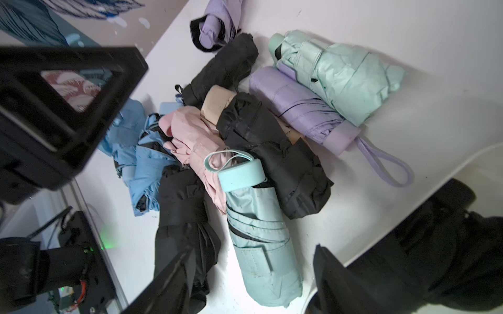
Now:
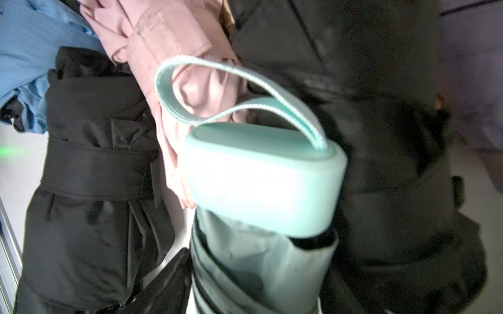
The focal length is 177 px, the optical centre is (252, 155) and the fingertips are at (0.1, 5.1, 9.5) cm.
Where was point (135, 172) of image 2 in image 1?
[198, 208]
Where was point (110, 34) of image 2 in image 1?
[183, 155]
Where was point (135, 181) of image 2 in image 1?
[198, 212]
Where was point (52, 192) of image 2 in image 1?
[166, 225]
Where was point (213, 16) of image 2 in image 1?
[217, 136]
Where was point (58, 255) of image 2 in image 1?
[173, 251]
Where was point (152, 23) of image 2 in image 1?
[198, 147]
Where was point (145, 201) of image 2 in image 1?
[204, 222]
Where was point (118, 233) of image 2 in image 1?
[195, 238]
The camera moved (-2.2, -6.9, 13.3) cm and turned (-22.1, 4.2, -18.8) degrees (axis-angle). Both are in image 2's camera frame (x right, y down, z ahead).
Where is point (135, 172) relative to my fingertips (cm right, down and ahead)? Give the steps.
Same point in image 1: (198, 208)
Lens distortion: small, but non-square pixels can throw off triangulation
Depth ≈ 11.5 cm
Right of the camera = (x − centre x) × depth ÷ focal length = (135 − 252) × 11.5 ÷ 177 = -7.6 cm
Down from the camera = (y − centre y) × depth ÷ focal length = (172 − 155) × 11.5 ÷ 177 = 1.1 cm
Offset = (right, down, depth) − fingertips = (-7.6, 1.1, 11.5) − (0.1, 5.1, 9.5) = (-7.7, -4.0, 2.0) cm
Between the fingers? no
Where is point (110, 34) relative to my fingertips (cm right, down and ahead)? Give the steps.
Same point in image 1: (183, 155)
Lens distortion: small
Corrected for the turn = (183, 155) rotated by (22.1, -4.2, 18.8) degrees = (176, 54)
Shift in x = 176 − 110 = 66 px
Pixels from centre = 176 − 252 = -76 px
Depth = (focal length × move right − pixels from centre × move ahead) ÷ shift = (177 × (-2.2) − (-76) × 13.3) ÷ 66 = (-389.4 − (-1010.8)) ÷ 66 = 621.4 ÷ 66 = 9.4 cm
Right of the camera ≈ -7.6 cm
Down from the camera ≈ -6.0 cm
Offset = (right, down, depth) − fingertips = (-7.6, -6.0, 9.4) − (0.1, 5.1, 9.5) = (-7.7, -11.1, -0.1) cm
Between the fingers? no
